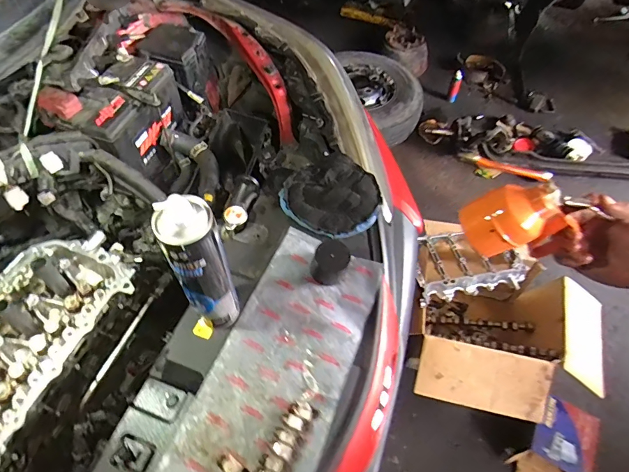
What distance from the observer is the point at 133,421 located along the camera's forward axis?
56.1 centimetres

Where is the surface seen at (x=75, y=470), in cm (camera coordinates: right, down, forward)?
(-46.4, 45.3, 76.4)

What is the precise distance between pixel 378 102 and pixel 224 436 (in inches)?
77.62

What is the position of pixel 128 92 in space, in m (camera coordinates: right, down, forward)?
(-0.385, -0.297, 0.782)

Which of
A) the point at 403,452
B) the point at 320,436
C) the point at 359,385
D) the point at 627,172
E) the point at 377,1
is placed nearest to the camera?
the point at 320,436

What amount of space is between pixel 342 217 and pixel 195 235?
0.352m

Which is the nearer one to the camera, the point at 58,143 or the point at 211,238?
the point at 211,238

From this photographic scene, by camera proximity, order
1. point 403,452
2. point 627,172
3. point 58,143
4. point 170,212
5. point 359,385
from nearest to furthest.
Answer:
point 170,212 → point 359,385 → point 58,143 → point 403,452 → point 627,172

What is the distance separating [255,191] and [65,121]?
1.277 ft

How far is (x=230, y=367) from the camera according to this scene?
0.574 meters

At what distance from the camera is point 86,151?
0.751 metres

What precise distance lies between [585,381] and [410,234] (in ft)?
2.715

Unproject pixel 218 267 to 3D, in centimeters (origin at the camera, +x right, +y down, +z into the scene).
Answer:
(-12.8, 4.1, 51.2)

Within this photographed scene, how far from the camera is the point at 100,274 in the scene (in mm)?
775

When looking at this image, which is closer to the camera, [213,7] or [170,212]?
[170,212]

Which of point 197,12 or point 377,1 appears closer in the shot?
point 197,12

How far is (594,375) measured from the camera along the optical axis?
1.215 metres

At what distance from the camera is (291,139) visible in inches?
35.16

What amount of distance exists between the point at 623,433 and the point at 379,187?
1355 millimetres

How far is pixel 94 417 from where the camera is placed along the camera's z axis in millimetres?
753

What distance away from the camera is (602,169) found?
203.3 cm

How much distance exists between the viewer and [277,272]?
0.654 m

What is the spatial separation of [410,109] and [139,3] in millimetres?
1483
